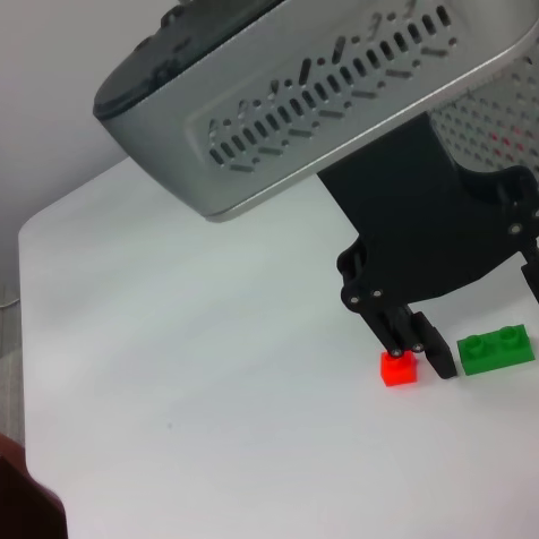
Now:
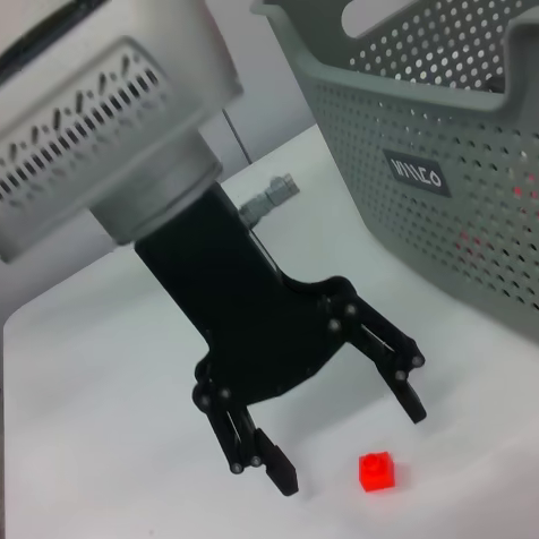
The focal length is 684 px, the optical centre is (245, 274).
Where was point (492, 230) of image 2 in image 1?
[522, 129]
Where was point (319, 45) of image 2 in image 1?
out of view
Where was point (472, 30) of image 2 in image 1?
out of view
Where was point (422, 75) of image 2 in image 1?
out of view
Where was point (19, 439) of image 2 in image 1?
[36, 342]
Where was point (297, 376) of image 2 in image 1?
moved
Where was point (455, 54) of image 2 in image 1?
out of view
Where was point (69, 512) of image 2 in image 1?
[85, 409]
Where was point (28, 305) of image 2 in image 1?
[43, 215]
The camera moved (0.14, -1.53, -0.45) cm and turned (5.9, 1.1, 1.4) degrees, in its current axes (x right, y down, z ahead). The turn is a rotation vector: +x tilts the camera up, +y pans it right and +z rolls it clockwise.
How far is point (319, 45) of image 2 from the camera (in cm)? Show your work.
In image 1: out of view, so can't triangulate
Depth by eye ~ 49.9 cm
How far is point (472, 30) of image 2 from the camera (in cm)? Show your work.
In image 1: out of view, so can't triangulate
Depth by eye ~ 54.3 cm
